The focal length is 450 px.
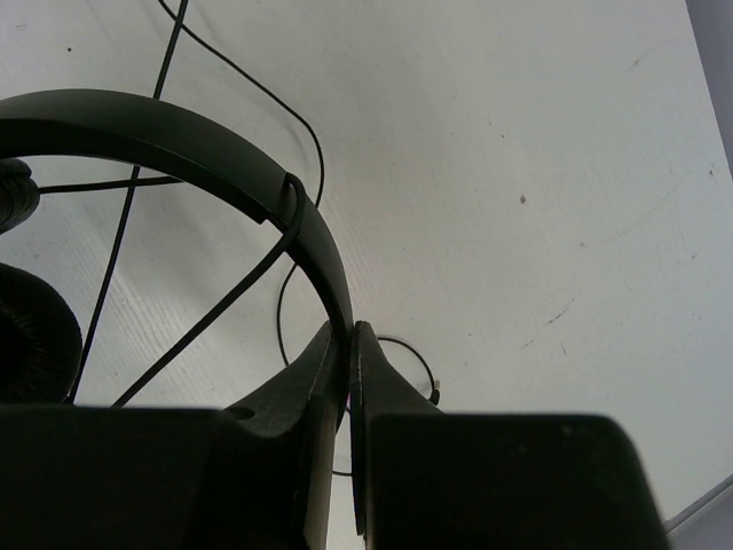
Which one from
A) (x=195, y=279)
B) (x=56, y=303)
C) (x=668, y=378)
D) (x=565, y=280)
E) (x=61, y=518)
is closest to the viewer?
(x=61, y=518)

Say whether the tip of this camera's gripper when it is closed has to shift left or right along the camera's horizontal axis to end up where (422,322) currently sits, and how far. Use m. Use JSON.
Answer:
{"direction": "right", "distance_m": 0.052}

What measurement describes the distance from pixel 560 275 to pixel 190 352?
31.8cm

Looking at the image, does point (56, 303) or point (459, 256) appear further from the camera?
point (459, 256)

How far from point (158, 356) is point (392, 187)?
0.217 m

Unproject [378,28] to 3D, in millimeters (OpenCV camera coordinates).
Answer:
(9, -190, 334)

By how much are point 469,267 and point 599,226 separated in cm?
13.3

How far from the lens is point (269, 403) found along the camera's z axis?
80mm

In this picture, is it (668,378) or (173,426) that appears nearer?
(173,426)

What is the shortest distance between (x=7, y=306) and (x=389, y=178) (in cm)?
26.0

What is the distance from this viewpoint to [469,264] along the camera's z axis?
0.378 metres

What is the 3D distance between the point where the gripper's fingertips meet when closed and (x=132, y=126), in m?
0.087

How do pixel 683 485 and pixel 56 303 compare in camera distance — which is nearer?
pixel 56 303

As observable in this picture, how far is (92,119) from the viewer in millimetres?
88

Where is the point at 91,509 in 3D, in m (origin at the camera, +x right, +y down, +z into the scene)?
(-0.018, 0.015, 0.030)

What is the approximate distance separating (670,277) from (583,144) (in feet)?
0.532

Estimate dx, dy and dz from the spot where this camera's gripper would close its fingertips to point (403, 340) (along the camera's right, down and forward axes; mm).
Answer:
(37, 32, 223)

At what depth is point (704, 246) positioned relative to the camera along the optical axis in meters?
0.436

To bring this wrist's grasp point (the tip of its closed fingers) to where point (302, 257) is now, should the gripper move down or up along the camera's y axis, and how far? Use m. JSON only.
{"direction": "up", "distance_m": 0.022}

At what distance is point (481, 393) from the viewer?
0.397 meters

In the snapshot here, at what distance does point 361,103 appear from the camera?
33.9cm

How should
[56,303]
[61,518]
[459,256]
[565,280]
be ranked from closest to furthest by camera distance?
[61,518]
[56,303]
[459,256]
[565,280]

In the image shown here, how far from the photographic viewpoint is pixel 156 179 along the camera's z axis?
312 millimetres

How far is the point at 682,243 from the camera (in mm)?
428

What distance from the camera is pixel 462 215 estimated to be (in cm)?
37.0

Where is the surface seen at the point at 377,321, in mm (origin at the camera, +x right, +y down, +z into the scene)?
(9, 32, 365)

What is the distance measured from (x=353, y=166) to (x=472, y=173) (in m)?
0.100
